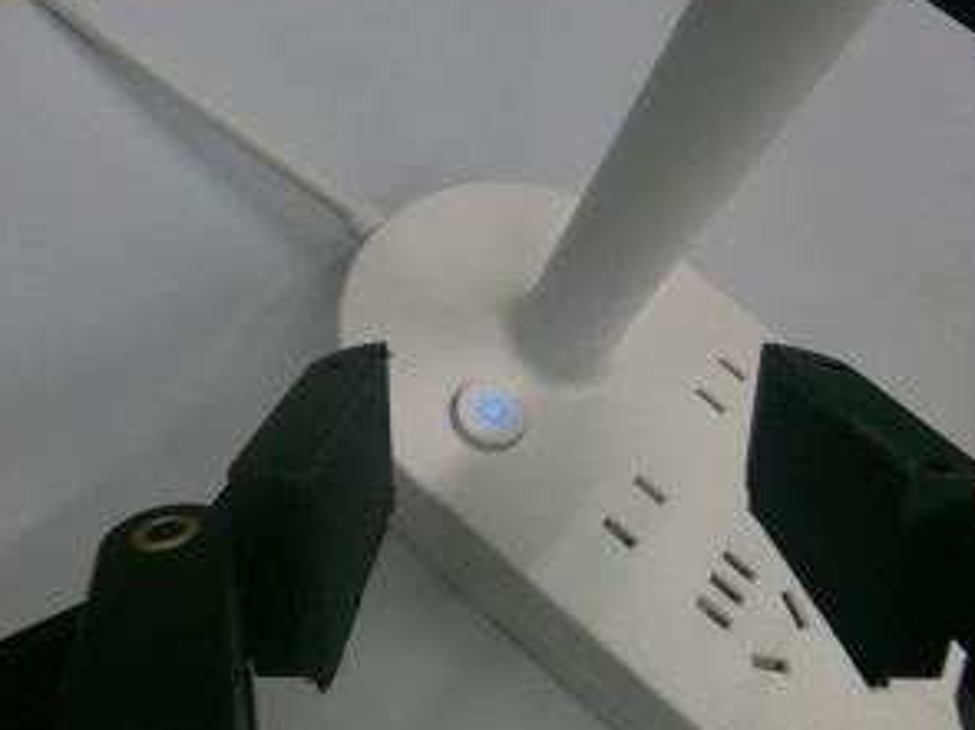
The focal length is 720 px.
Between the white tube @ <778, 11> and the small round button @ <487, 407>, the object deeper in the scene is the small round button.
Width-wise, the small round button @ <487, 407> comes in at 15 mm.
